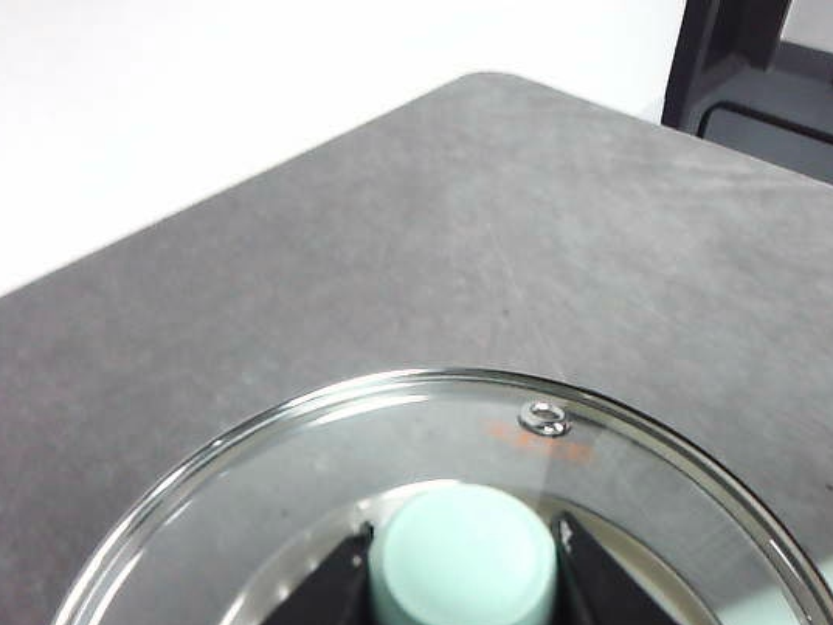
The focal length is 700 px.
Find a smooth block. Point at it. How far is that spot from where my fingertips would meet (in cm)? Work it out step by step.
Where the fingertips would meet: at (464, 515), depth ≈ 13.3 cm
Smooth block: at (464, 557), depth ≈ 10.2 cm
Forward = object depth - fingertip depth = 10.2 - 13.3 = -3.1 cm
Right of the fingertips ≈ 0.0 cm
Down from the fingertips ≈ 0.0 cm
Distance = √(forward² + right² + down²) = √((-3.1)² + 0.0² + 0.0²) = 3.1 cm
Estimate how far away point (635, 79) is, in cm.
120.8
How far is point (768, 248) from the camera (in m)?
0.603
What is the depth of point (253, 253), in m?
0.561
